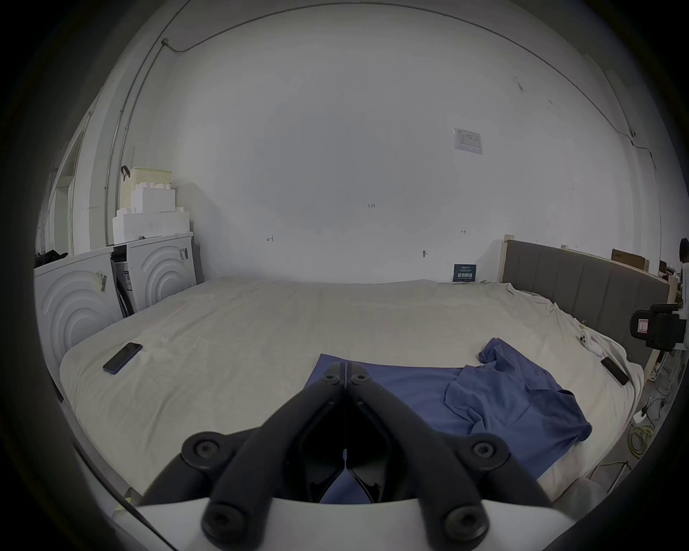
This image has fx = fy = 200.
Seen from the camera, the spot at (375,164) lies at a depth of 110.4 cm.
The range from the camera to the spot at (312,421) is 6.2 cm.
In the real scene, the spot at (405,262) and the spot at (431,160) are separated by 68.3 cm, point to point.
